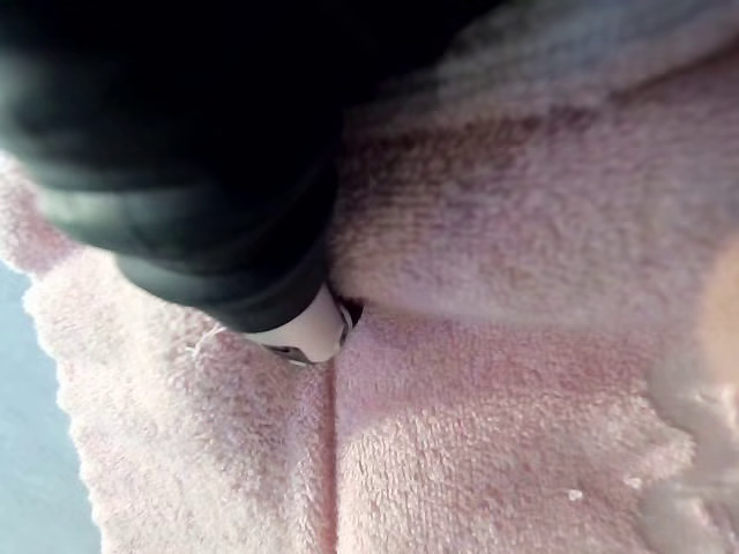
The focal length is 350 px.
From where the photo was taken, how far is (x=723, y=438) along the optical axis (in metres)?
0.102

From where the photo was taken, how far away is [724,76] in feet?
0.215

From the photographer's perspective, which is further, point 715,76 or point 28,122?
point 715,76

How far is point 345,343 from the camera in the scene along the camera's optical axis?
0.101 meters

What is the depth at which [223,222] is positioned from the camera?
6.4 centimetres

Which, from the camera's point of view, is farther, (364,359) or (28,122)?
(364,359)

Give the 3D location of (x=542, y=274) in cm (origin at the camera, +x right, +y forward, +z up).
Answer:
(4.9, 9.4, 0.5)

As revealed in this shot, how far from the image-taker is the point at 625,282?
0.092 metres

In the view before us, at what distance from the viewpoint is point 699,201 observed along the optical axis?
7.8 centimetres

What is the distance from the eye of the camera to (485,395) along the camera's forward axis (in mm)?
100

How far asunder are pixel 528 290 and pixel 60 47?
0.104m

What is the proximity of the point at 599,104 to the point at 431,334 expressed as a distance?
0.218ft

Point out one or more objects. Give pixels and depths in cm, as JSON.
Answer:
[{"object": "pink terry cloth", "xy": [495, 346], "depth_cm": 10.3}]

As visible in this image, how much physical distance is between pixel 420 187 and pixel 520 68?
0.110ft

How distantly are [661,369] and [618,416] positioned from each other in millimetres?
19

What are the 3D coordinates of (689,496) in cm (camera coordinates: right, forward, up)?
(10.4, 10.7, -6.5)

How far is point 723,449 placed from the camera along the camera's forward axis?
10.2cm

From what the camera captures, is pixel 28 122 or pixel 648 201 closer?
pixel 28 122
